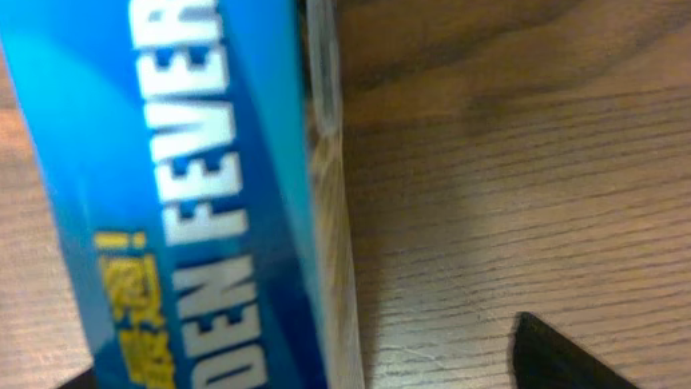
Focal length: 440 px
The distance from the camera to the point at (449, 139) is 14 centimeters.
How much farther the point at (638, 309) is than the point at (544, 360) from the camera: 7 centimeters.
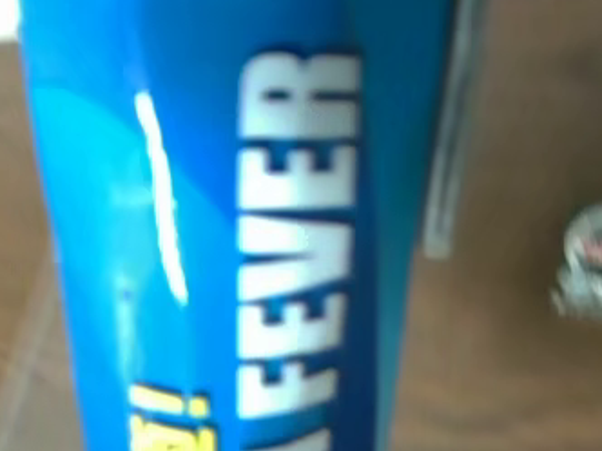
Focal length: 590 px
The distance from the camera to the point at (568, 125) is 42 centimeters.
